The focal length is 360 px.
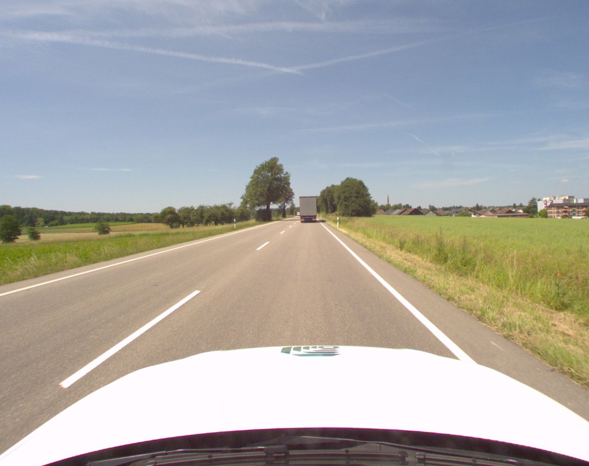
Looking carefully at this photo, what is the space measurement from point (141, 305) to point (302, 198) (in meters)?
47.4

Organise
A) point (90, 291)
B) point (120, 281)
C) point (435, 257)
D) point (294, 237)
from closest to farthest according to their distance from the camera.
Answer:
point (90, 291) → point (120, 281) → point (435, 257) → point (294, 237)

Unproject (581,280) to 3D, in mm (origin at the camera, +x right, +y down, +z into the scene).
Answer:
(5376, 867, 6580)

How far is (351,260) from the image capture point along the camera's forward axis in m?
11.4

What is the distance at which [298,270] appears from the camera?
31.4 ft

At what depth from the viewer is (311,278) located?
8.43m

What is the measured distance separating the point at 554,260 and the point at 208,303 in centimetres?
859

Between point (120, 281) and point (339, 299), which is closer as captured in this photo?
point (339, 299)

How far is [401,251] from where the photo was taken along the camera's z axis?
15.6m

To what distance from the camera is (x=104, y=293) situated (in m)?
7.37

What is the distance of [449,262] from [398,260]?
1.67 m

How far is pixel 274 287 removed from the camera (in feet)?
24.7

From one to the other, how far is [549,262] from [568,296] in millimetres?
3331

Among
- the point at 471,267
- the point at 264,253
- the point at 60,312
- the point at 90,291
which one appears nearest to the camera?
the point at 60,312

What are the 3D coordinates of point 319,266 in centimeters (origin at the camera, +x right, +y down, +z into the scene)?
(72, 93, 1020)

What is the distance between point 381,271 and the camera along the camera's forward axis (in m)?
9.19

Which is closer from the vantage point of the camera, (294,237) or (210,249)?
(210,249)

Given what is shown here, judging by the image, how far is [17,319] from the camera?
5.58 metres

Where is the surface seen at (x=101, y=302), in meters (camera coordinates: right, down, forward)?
(-3.47, 1.21, 6.62)

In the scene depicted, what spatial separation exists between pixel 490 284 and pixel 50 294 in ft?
30.5

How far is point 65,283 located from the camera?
27.7 feet

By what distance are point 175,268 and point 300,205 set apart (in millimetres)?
43406

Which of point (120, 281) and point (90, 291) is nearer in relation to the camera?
point (90, 291)
